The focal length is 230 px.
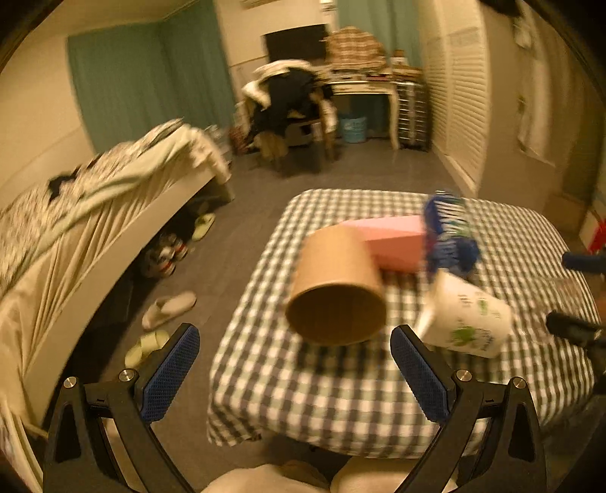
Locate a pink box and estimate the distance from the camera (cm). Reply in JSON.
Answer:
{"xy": [394, 243], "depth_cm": 23.2}

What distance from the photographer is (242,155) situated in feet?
8.110

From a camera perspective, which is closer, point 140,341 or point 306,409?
point 306,409

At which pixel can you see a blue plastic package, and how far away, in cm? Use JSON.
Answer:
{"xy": [447, 231], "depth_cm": 21.0}

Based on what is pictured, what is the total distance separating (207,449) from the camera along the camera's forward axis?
532 millimetres

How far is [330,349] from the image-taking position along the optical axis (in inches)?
8.20

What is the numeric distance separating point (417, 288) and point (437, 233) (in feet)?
0.218

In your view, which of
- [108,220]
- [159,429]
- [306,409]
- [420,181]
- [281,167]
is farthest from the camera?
[281,167]

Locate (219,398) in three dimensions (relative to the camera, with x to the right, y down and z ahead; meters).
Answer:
(-0.071, 0.132, 0.187)

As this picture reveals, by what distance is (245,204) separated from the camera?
155.6cm

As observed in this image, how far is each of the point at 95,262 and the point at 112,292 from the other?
365 millimetres

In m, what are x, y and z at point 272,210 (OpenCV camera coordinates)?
(-0.137, -0.307, 1.429)

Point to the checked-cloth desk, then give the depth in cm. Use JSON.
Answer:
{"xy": [303, 398], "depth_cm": 17.6}

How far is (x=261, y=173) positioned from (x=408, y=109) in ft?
4.964

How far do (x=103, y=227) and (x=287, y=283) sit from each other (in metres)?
0.920

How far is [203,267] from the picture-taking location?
1148 mm

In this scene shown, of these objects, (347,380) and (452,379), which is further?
(347,380)

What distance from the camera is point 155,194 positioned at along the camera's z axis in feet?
3.264

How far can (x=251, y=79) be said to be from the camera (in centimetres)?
218.7

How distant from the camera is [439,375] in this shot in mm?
65
